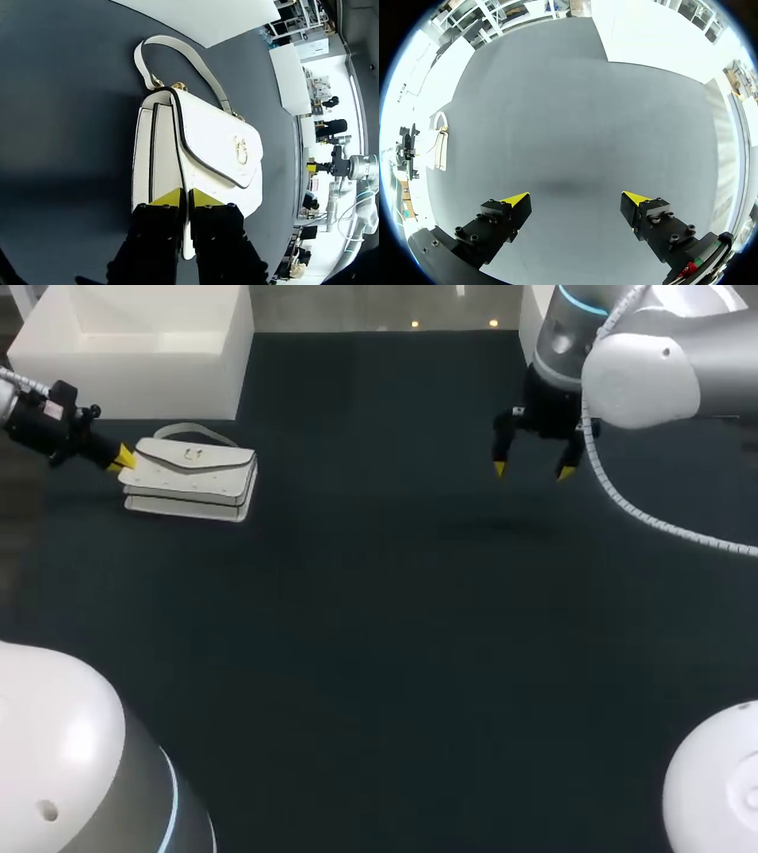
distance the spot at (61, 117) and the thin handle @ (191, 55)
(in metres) ~0.191 metres
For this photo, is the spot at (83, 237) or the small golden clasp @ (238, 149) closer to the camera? the spot at (83, 237)
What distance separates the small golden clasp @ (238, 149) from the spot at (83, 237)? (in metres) ~0.177 metres
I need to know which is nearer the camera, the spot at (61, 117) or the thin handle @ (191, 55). the spot at (61, 117)
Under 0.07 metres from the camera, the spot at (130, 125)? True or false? false
